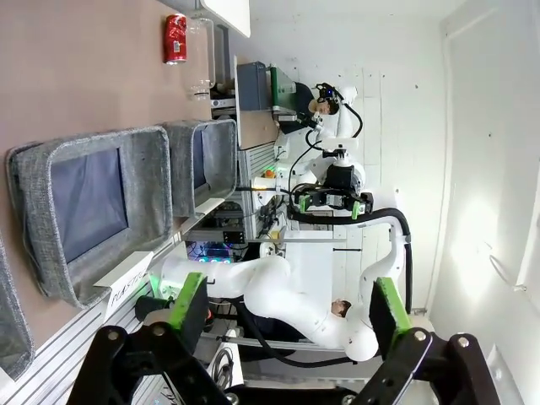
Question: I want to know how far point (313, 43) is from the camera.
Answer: 3.22 meters.

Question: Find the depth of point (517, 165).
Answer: 1.91 meters.

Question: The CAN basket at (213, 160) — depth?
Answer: 0.92 meters.

